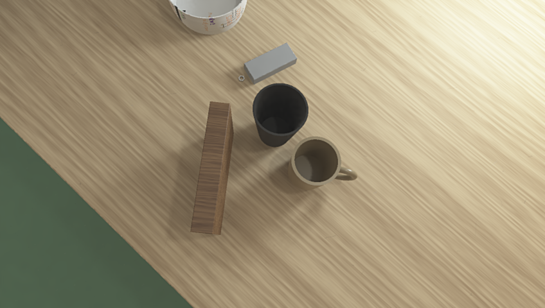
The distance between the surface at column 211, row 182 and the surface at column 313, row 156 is 21.4 cm.
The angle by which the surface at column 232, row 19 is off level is 83°.
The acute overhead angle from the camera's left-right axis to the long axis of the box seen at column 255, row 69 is 31°.
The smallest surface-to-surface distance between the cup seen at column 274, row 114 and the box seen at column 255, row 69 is 6.3 cm.
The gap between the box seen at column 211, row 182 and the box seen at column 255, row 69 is 9.7 cm.
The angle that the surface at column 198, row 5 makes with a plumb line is 90°.
